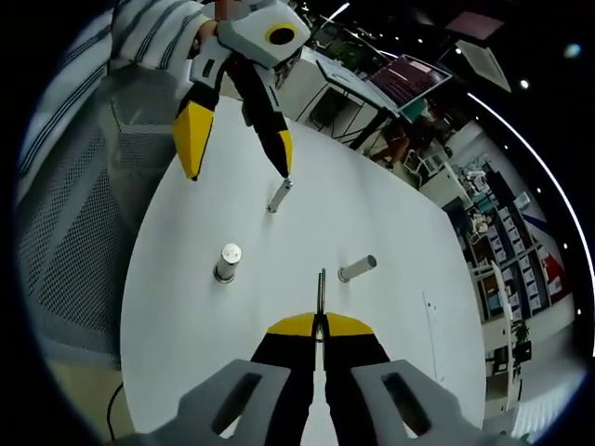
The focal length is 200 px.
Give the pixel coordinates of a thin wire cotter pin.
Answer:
[322,291]

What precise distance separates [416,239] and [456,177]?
326.9 cm

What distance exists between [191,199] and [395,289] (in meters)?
0.398

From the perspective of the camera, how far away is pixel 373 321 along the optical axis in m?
0.292

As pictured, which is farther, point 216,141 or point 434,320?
point 434,320

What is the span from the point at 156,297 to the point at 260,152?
0.304 metres

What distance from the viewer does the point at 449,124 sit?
4.203m

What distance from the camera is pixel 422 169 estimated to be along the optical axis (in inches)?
118.60

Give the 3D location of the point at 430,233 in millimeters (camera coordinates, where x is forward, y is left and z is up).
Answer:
(613, -430, -22)

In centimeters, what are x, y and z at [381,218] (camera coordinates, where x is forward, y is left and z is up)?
(46.1, -17.4, 2.1)

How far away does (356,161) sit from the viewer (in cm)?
55.1

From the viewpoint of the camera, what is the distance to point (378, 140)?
7.443 feet

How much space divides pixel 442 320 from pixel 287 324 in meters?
0.536

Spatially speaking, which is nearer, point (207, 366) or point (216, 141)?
point (207, 366)

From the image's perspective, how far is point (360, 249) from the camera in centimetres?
36.3

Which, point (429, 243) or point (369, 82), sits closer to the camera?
point (429, 243)

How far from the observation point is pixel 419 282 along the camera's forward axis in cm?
42.8

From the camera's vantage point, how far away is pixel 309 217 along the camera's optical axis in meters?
0.334
